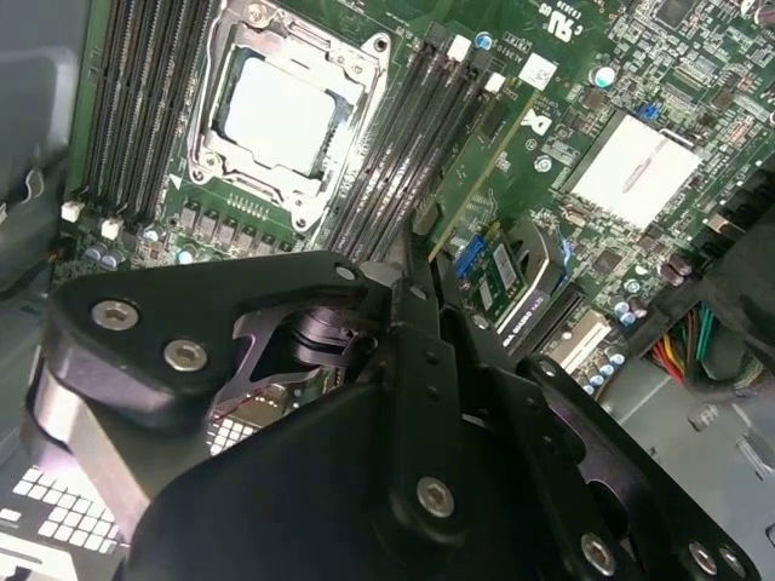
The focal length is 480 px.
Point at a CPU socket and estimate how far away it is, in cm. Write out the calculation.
Position in the image: (288, 96)
Opposite edges: (199, 95), (361, 137)
Span in pixels = sqrt((361 - 199)^2 + (137 - 95)^2) = 167 px
Physical span ≈ 7.6 cm
Depth = focal length * physical span / span in pixels = 480 * 7.6 / 167 = 21.8 cm
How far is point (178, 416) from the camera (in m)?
0.07
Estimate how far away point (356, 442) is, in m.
0.08
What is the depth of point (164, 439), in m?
0.07
